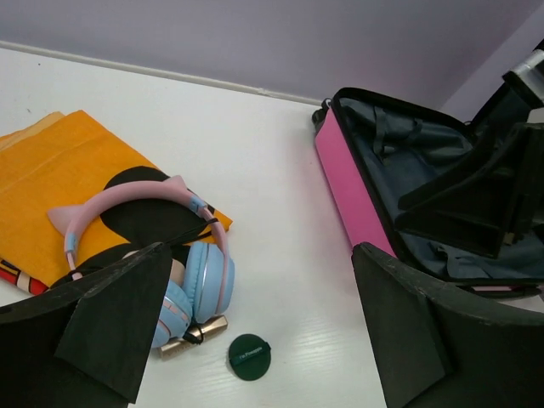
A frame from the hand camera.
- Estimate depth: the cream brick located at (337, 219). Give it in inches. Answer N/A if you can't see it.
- N/A
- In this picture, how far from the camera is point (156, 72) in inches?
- about 25.1 inches
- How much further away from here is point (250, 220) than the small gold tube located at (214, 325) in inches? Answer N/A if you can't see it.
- about 5.2 inches
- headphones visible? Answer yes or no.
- yes
